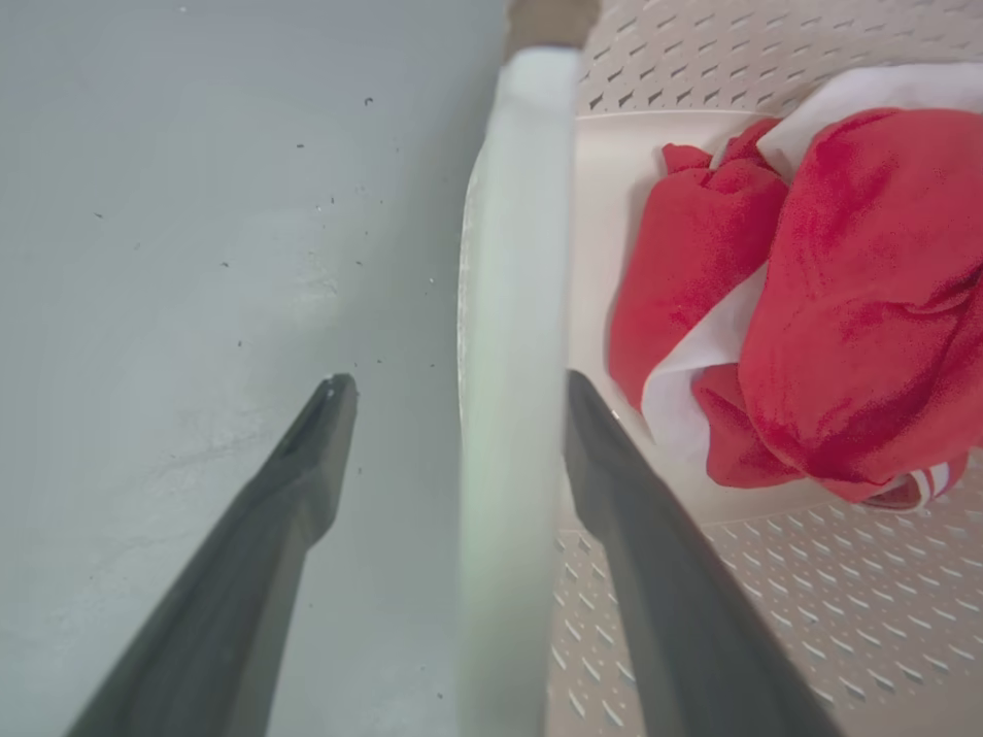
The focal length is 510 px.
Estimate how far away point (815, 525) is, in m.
0.26
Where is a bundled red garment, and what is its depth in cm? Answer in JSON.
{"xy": [948, 250], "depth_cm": 16.8}
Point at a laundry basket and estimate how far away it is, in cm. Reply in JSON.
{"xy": [944, 611], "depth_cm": 20.2}
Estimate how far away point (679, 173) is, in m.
0.22
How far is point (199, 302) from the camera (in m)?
0.24
